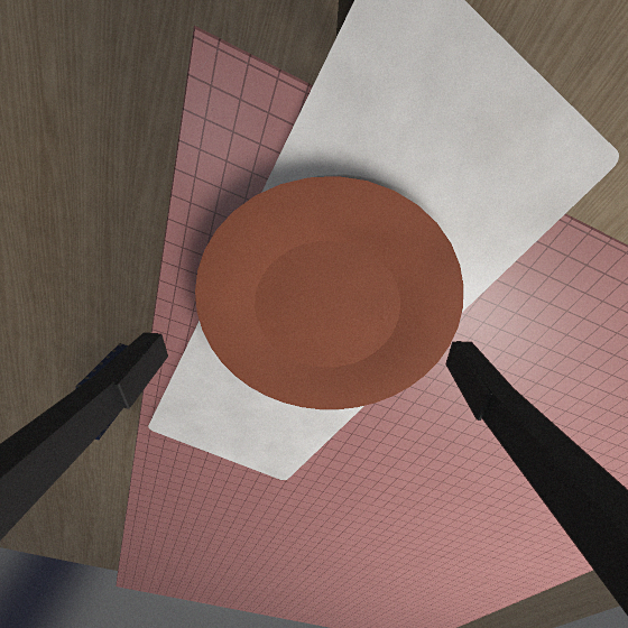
Input: camera-to-spot at pixel (460, 413) minus camera-to-plate at (329, 293) in inches?
Output: 3.6
Input: How far does the spot at pixel (398, 349) sit from the plate at (329, 293) in inches?
Output: 4.1
Input: What distance is the spot at pixel (38, 287) from the camera at in inches?
Output: 56.0
Input: What depth does the camera see the spot at pixel (387, 534) at in inches?
Output: 22.6
Input: What is the Euclidean distance between the spot at pixel (138, 111) and the spot at pixel (387, 534) in inches?
Output: 56.9
Input: Report the point-to-point distance between the spot at pixel (528, 46) and the spot at pixel (38, 287). Report lengths in inches.
Output: 85.3
Input: Quick one: depth of the spot at pixel (528, 46) in inches?
Output: 35.5
Input: How far is the spot at pixel (138, 111) from where the picture was taken in inches?
Output: 40.7
